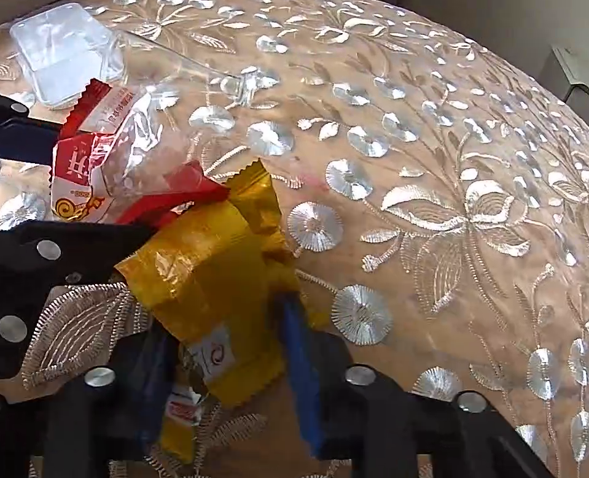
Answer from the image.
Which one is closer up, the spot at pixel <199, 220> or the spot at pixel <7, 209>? the spot at pixel <199, 220>
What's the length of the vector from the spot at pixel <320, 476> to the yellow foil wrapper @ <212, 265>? 8 centimetres
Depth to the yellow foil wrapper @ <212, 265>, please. 10 centimetres
